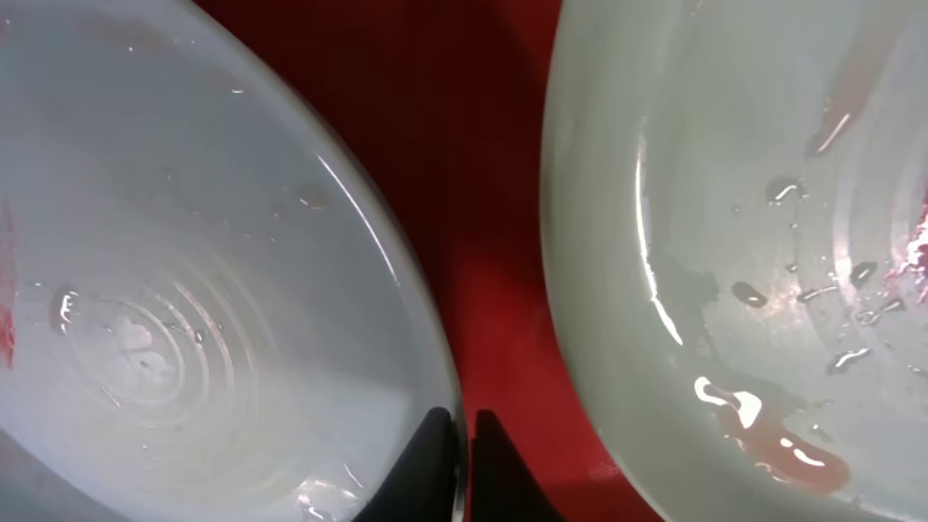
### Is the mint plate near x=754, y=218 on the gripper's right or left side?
Pretty sure it's right.

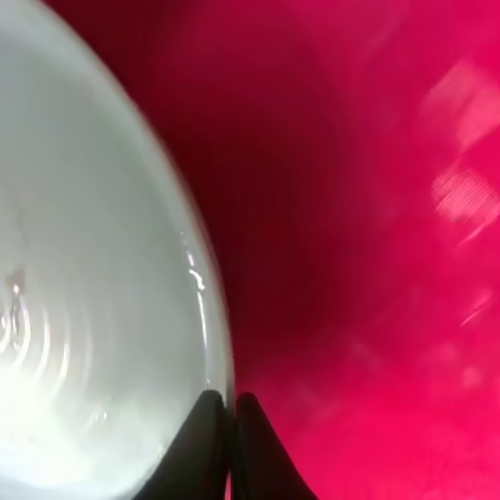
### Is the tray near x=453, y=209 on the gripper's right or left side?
Pretty sure it's right.

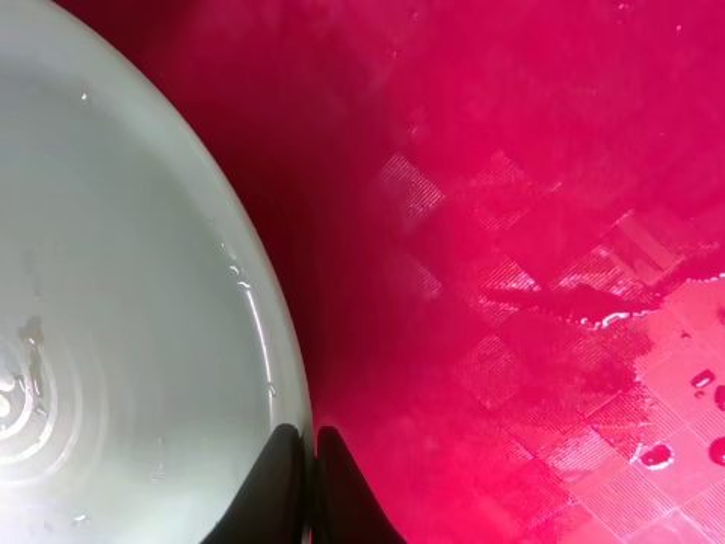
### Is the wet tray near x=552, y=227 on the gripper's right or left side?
Pretty sure it's right.

